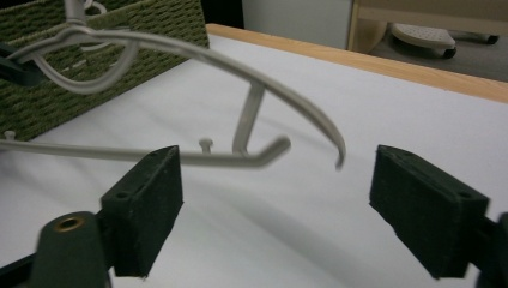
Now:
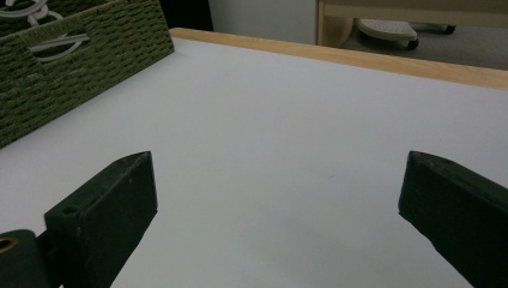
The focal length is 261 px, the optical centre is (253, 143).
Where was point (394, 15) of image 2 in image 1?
[433, 21]
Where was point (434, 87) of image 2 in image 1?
[482, 105]
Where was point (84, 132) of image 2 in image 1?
[121, 124]
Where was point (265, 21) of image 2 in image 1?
[296, 20]
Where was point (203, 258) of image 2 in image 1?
[235, 263]
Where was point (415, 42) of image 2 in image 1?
[452, 51]
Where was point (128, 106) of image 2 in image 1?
[163, 100]
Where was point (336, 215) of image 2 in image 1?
[372, 233]
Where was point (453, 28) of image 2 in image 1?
[496, 38]
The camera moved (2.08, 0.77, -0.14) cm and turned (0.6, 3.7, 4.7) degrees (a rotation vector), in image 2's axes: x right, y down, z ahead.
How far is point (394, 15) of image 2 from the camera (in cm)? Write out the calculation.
In image 1: (433, 21)
Lens distortion: small
Corrected for the turn = (433, 21) rotated by (-0.6, -3.7, -4.7) degrees = (399, 16)
Disparity in x = 399 - 394 = 5 px, too small to triangulate
Depth ≈ 123.1 cm
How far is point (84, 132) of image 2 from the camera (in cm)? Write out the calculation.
In image 1: (121, 124)
Lens distortion: small
Corrected for the turn = (121, 124) rotated by (-0.6, -3.7, -4.7) degrees = (98, 138)
Disparity in x = 98 - 84 = 14 px
Pixels from centre = 98 - 253 = -155 px
Depth = (focal length × move right - pixels from centre × move ahead) / disparity = (261 × 2.08 - (-155) × (-0.14)) / 14 = (542.88 - 21.7) / 14 = 521.18 / 14 = 37.2 cm
